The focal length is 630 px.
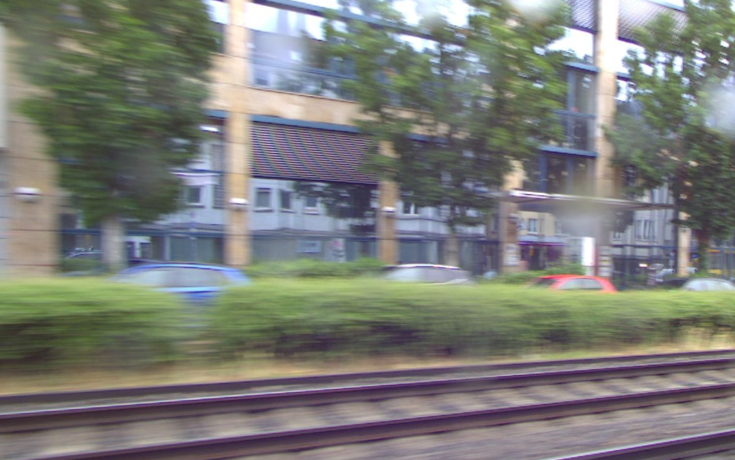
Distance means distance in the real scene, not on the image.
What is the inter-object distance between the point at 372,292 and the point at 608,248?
1908 centimetres

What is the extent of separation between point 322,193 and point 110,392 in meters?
14.4

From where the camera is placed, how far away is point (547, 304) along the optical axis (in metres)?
9.77

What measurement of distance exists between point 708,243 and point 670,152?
628cm

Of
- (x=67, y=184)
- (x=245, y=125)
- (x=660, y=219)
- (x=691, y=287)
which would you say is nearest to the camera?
(x=691, y=287)

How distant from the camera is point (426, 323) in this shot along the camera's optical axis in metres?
8.91

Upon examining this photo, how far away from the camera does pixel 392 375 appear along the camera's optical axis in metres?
7.98

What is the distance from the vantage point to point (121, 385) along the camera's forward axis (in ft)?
23.3

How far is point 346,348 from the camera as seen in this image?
878 cm

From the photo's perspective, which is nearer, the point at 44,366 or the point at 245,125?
the point at 44,366

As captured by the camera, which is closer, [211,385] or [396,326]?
[211,385]

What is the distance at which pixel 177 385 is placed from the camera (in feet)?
23.3

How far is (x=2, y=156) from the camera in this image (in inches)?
692

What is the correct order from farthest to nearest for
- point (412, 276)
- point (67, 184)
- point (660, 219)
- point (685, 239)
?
point (660, 219), point (685, 239), point (67, 184), point (412, 276)

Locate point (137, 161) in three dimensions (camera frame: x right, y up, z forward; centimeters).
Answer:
(-510, 146, 1542)

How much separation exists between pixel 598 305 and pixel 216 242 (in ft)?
42.7

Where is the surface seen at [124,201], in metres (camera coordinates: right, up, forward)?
(-5.30, 0.57, 15.17)

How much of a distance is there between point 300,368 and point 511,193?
1461 centimetres

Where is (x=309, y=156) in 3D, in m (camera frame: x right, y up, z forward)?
(-1.72, 2.18, 20.60)

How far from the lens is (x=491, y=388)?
299 inches

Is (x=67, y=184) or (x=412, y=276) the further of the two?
(x=67, y=184)

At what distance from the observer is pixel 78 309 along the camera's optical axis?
7.35m

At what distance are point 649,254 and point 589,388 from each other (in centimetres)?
2125
